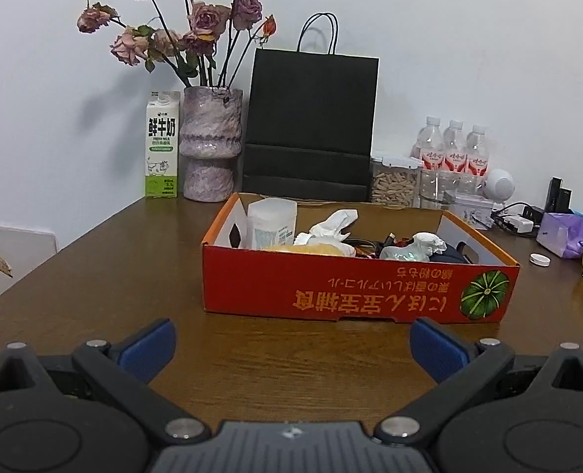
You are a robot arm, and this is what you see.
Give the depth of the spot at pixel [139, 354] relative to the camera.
Around 10.8 cm.
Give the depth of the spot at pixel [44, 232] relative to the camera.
Around 90.8 cm.
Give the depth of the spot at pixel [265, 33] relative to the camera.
Around 55.8 cm.
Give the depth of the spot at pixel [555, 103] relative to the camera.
Around 76.0 cm.
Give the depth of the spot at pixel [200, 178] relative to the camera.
Around 74.6 cm.
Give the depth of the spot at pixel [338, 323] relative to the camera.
Around 35.4 cm.
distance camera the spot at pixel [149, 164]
Roughly 74.4 cm.
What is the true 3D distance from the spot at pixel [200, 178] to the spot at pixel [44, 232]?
approx 57.1 cm
